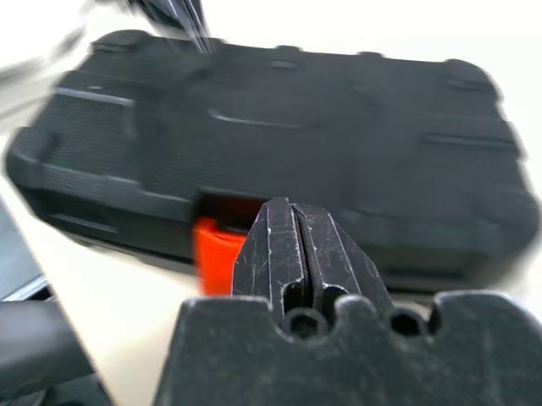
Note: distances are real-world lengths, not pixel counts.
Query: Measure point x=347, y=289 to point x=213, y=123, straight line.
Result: 11.7 cm.
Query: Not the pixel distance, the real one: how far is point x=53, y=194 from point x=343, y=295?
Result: 14.7 cm.
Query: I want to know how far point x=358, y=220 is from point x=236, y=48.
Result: 13.7 cm.
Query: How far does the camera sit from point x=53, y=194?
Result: 15.3 cm.
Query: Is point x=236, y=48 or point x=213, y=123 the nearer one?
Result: Point x=213, y=123.
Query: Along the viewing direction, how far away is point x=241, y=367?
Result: 4.4 cm.
